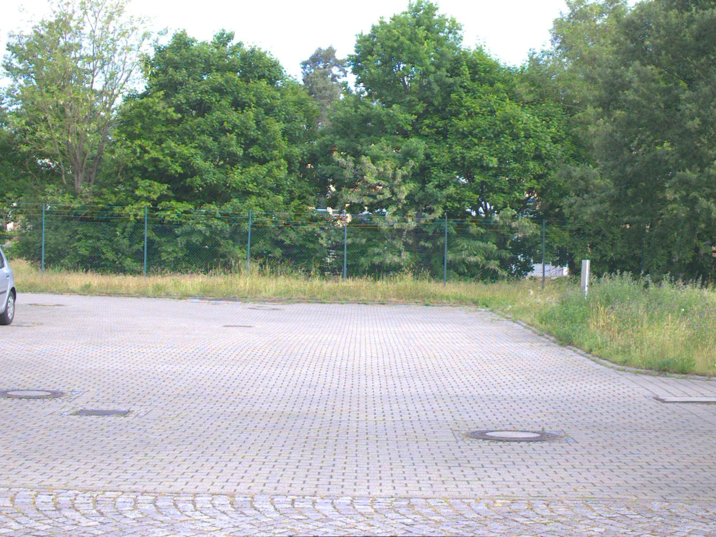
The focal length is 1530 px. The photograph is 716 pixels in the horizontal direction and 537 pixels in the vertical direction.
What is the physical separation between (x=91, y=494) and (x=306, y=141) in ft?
171

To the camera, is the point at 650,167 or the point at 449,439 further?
the point at 650,167

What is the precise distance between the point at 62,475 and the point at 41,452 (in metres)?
1.49

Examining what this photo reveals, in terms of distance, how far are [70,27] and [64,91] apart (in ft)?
12.3

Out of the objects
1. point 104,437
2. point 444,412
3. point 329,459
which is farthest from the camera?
point 444,412

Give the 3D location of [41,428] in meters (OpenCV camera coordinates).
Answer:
(-2.71, 1.37, 13.17)

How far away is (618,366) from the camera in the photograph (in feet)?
65.9

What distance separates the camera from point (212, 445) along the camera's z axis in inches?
474

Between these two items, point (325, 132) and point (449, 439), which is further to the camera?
point (325, 132)

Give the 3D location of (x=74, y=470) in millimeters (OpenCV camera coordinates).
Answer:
(-1920, 1353, 10374)

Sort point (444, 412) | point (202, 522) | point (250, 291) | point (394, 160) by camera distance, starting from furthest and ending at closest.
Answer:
point (394, 160), point (250, 291), point (444, 412), point (202, 522)

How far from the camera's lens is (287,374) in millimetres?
18770

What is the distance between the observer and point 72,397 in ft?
51.8

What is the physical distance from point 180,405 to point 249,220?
42.1 m

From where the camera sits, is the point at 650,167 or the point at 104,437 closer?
the point at 104,437

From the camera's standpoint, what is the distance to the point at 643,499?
944 cm

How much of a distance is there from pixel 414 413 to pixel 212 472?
4676 mm

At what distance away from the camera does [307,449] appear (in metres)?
11.8

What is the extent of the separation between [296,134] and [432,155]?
5.94m

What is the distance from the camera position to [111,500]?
888cm

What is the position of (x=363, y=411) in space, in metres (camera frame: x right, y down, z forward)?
(0.05, 1.39, 15.00)

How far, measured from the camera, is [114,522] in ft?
27.2

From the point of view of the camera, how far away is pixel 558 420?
14469 millimetres
